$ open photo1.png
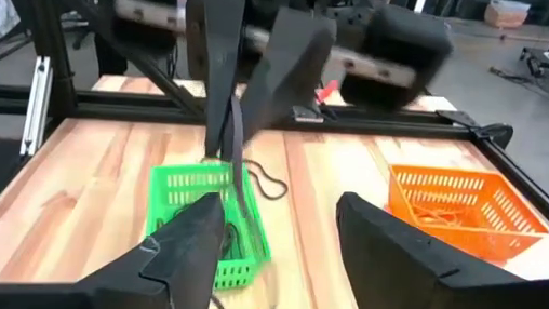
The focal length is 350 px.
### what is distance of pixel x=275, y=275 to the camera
It's roughly 37.3cm from the lens.

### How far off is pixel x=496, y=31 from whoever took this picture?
The depth is 509.9cm.

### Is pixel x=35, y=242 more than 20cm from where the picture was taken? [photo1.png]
yep

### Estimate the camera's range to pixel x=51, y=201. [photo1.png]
Approximately 41.7cm.

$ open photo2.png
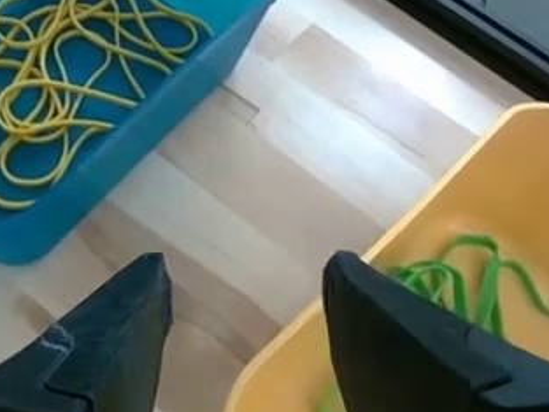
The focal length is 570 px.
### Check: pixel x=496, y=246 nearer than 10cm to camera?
nope

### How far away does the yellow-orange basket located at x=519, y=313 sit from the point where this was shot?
I'd say 28.3cm.

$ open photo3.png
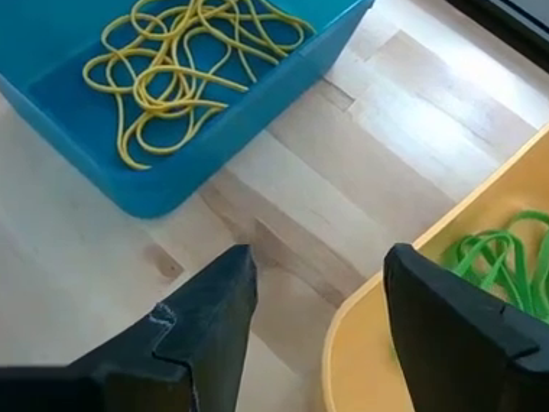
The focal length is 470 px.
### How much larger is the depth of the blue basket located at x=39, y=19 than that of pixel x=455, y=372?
by 16.1cm

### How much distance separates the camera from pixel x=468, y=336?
That's 7.0cm.

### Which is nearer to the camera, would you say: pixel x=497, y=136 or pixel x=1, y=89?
Pixel x=1, y=89, by the look of it.

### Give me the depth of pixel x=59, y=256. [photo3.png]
Approximately 22.1cm.

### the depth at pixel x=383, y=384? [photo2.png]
Its depth is about 8.5cm.

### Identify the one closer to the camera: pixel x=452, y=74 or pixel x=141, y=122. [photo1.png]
Pixel x=141, y=122 is closer to the camera.

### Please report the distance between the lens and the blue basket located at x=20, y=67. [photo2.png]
Depth: 26.1cm.

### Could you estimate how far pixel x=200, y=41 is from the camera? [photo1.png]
The depth is 17.4cm.

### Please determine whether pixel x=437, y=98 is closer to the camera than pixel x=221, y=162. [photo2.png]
nope

